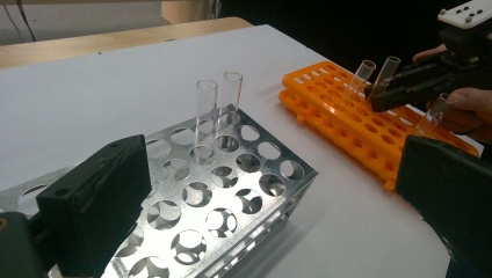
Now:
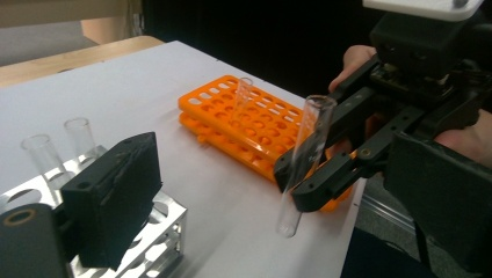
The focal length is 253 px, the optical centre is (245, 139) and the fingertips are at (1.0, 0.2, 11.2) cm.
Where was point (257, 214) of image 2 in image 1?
[354, 199]
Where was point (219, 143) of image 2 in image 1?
[318, 124]
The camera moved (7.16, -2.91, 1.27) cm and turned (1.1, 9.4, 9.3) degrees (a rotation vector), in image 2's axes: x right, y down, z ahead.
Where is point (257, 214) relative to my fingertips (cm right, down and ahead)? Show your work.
Same point in image 1: (354, 199)
Lens distortion: small
Corrected for the turn = (354, 199) rotated by (-1.1, -9.4, -9.3) degrees = (316, 186)
Disparity in x = 316 - 257 = 59 px
Pixels from centre = 316 - 245 = 71 px
Depth = (focal length × move right - pixels from centre × move ahead) / disparity = (253 × 7.16 - 71 × 1.27) / 59 = (1811.48 - 90.17) / 59 = 1721.31 / 59 = 29.2 cm
Right of the camera ≈ 1.3 cm
Down from the camera ≈ 8.8 cm
From the fingertips = (right, down, depth) - fingertips = (1.3, 8.8, 29.2) - (1.0, 0.2, 11.2) = (0.3, 8.6, 18.0) cm
Would closing now pinch that exact spot? no
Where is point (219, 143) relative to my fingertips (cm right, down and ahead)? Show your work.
Same point in image 1: (318, 124)
Lens distortion: small
Corrected for the turn = (318, 124) rotated by (-1.1, -9.4, -9.3) degrees = (272, 121)
Disparity in x = 272 - 219 = 53 px
Pixels from centre = 272 - 245 = 27 px
Depth = (focal length × move right - pixels from centre × move ahead) / disparity = (253 × 7.16 - 27 × 1.27) / 53 = (1811.48 - 34.29) / 53 = 1777.19 / 53 = 33.5 cm
Right of the camera = (x - centre x) × depth / focal length = (219 - 245) × 33.5 / 253 = -3.4 cm
Down from the camera = (y - centre y) × depth / focal length = (143 - 139) × 33.5 / 253 = 0.5 cm
From the fingertips = (right, down, depth) - fingertips = (-3.4, 0.5, 33.5) - (1.0, 0.2, 11.2) = (-4.4, 0.3, 22.3) cm
Would closing now pinch that exact spot? no
